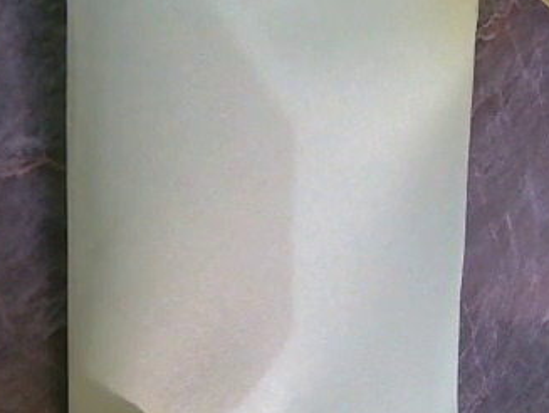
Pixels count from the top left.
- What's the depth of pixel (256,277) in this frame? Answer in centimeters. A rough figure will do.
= 10
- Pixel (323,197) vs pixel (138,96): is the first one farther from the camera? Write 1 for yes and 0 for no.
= 1
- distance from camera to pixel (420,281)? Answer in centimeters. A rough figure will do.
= 14
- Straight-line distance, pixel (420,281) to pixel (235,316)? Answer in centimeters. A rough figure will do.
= 5
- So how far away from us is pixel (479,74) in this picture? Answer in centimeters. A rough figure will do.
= 14
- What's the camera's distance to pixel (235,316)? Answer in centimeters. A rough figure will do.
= 10
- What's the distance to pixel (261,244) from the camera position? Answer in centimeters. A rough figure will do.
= 10
